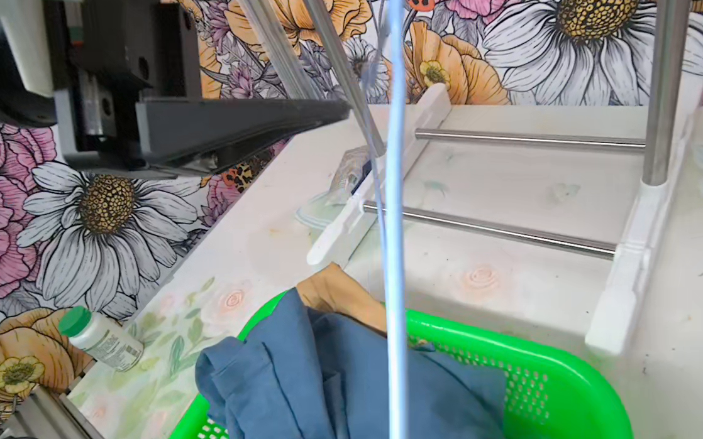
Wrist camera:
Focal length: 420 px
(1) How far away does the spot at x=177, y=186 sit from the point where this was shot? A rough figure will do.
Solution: 0.84 m.
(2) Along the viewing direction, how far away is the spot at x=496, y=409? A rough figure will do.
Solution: 0.33 m.
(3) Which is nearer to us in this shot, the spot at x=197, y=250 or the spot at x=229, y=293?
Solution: The spot at x=229, y=293.
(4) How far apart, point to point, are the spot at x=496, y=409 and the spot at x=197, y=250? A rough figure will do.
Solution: 0.60 m.
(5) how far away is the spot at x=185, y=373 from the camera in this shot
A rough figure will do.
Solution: 0.59 m.
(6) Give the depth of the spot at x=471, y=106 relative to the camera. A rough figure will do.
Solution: 0.73 m.
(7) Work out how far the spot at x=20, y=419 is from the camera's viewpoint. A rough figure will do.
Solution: 0.68 m.
